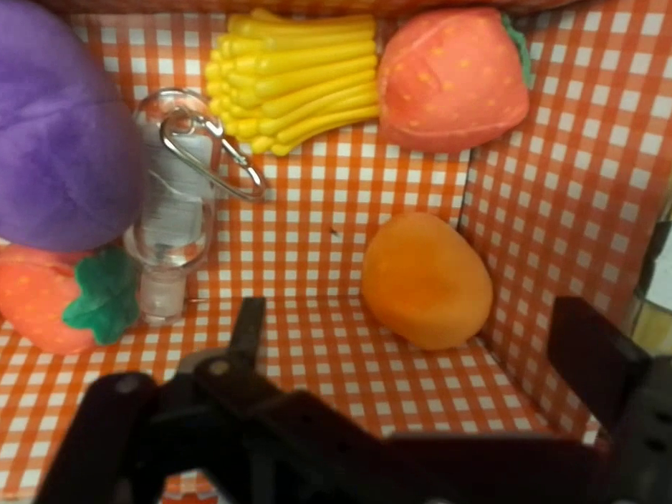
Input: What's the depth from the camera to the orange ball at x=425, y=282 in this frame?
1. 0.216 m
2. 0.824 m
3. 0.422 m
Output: 1. 0.216 m
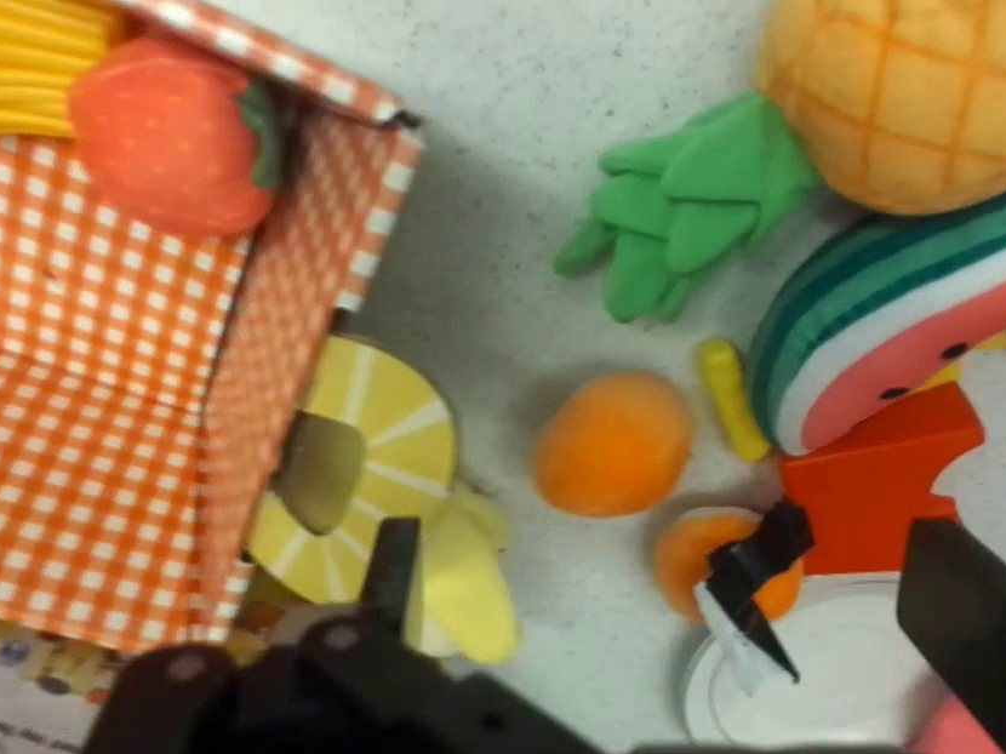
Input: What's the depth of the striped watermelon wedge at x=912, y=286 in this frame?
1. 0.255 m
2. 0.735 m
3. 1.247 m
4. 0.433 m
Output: 1. 0.255 m
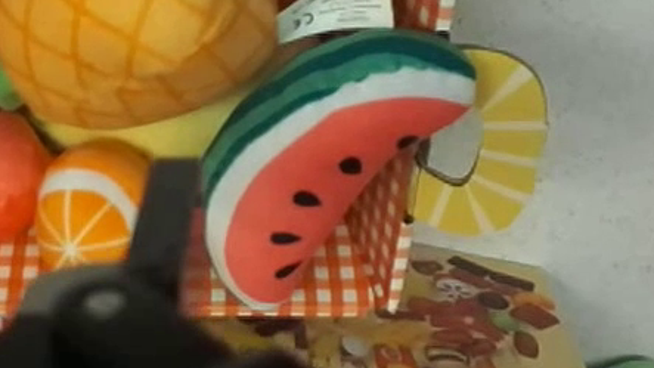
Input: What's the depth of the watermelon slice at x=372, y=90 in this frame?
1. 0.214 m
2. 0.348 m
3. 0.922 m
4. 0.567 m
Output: 2. 0.348 m
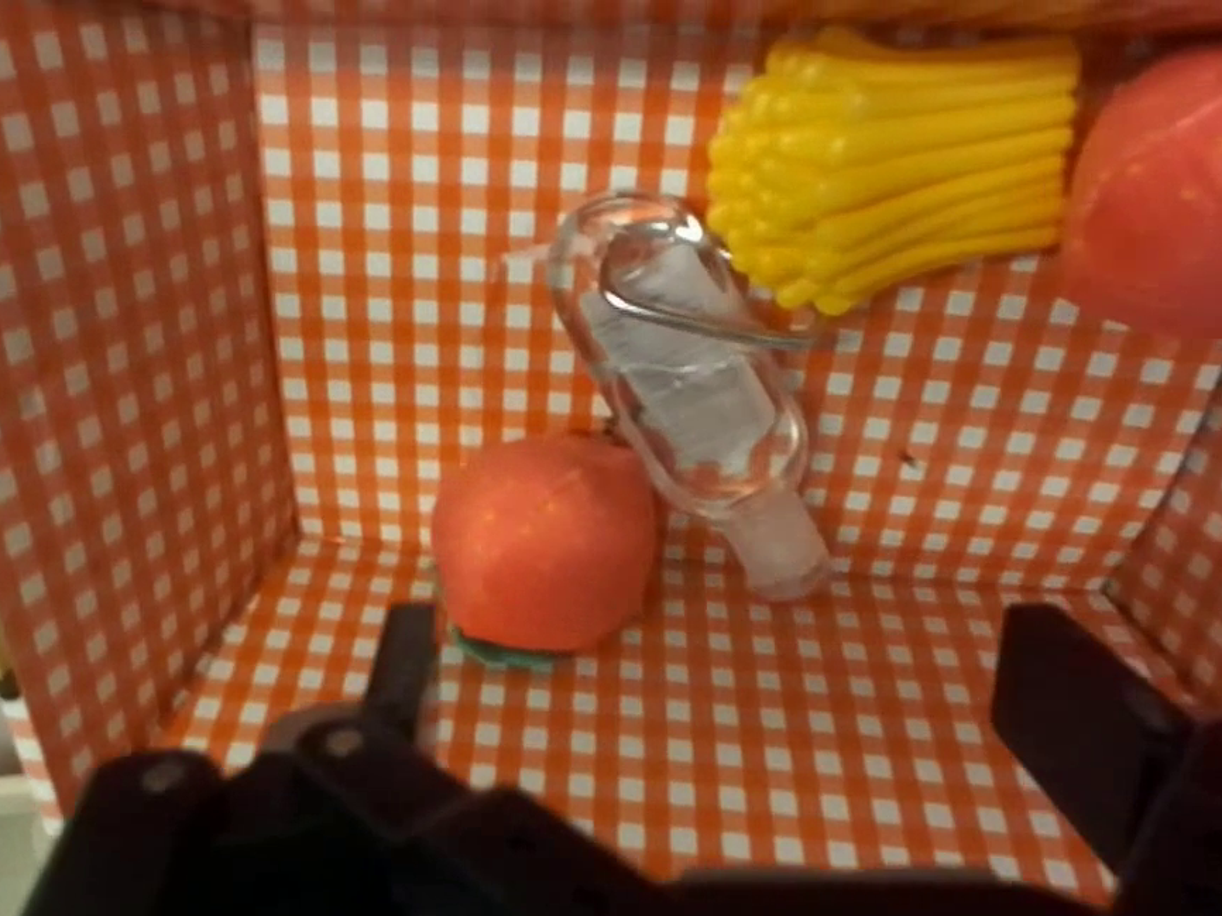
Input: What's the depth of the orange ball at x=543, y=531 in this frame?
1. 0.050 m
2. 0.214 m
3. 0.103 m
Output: 2. 0.214 m
